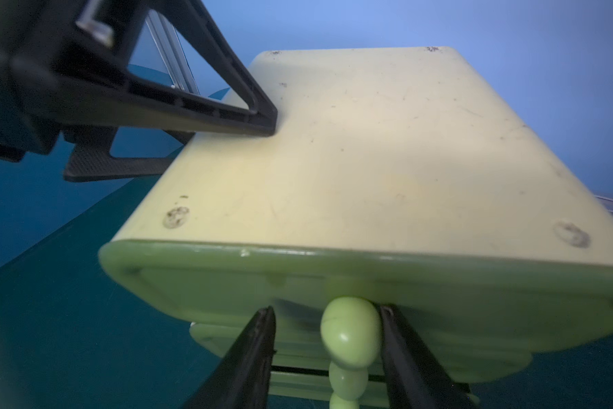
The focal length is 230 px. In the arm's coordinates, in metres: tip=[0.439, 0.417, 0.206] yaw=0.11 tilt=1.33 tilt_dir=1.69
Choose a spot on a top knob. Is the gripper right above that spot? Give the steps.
Top knob: at (350, 331)
Where the gripper would land: (318, 330)
Gap right in the picture ~ 0.012 m
Gap up in the picture ~ -0.006 m
Picture right, in the arm's axes = (cos(yaw), sin(yaw)) = (cos(0.11), sin(0.11)) = (0.994, 0.110)
Picture up, in the arm's axes = (-sin(yaw), cos(yaw)) = (-0.110, 0.994)
Move = gap right * picture right + gap up * picture up = 0.012 * (0.994, 0.110) + (-0.006) * (-0.110, 0.994) = (0.013, -0.005) m
New position = tip + move = (0.439, 0.417) + (0.013, -0.005) = (0.452, 0.412) m
Length of the move = sqrt(0.013**2 + (-0.005)**2) = 0.014 m
Lined up (within 0.02 m)? 0.014 < 0.02, so yes
